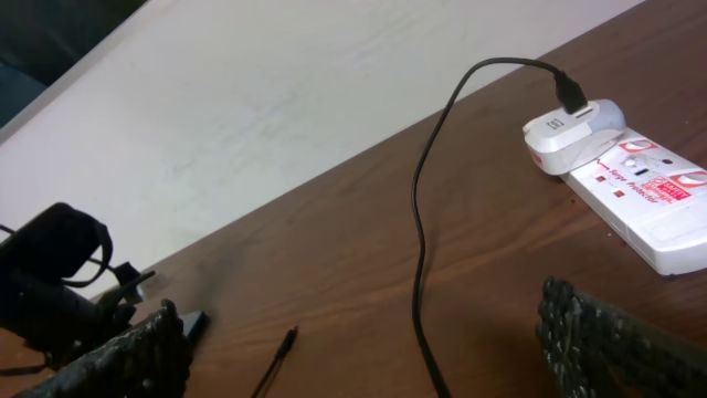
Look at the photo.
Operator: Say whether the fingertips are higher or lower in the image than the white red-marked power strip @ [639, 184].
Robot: The fingertips are lower in the image.
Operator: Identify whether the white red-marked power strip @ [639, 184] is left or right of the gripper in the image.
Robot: Looks like right.
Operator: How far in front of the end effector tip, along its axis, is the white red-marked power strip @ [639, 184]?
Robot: That'd be 0.157 meters.
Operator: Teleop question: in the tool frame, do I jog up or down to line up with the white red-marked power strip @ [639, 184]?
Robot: You'd move down.
